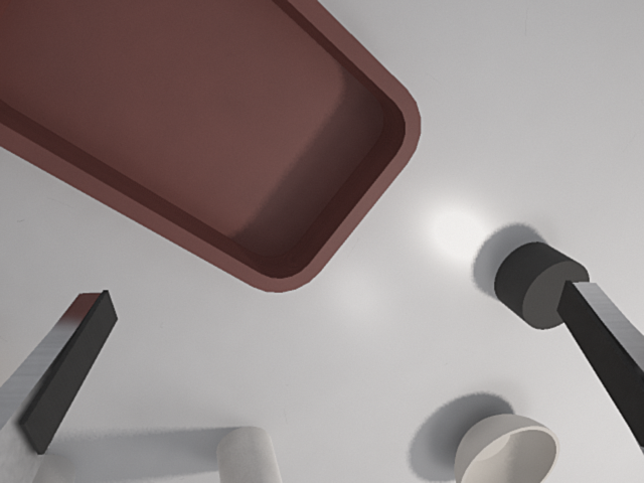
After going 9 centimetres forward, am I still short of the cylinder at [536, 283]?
Yes
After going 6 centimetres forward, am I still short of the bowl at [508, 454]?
Yes
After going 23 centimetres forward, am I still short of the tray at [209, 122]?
No
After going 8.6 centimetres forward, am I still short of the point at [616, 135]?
Yes
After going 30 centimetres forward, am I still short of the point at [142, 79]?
No
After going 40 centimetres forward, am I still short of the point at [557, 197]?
No
